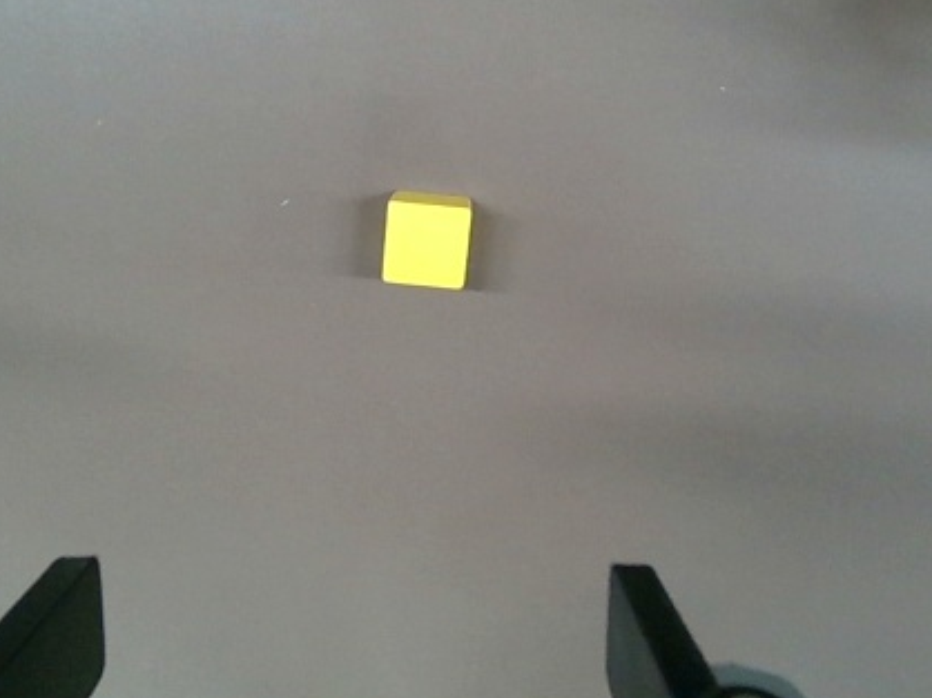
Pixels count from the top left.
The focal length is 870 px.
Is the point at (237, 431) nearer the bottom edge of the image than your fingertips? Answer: No
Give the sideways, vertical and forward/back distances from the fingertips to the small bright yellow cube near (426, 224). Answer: Right: 1.8 centimetres; up: 4.7 centimetres; forward: 35.6 centimetres
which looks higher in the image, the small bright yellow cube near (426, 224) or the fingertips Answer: The small bright yellow cube near (426, 224)
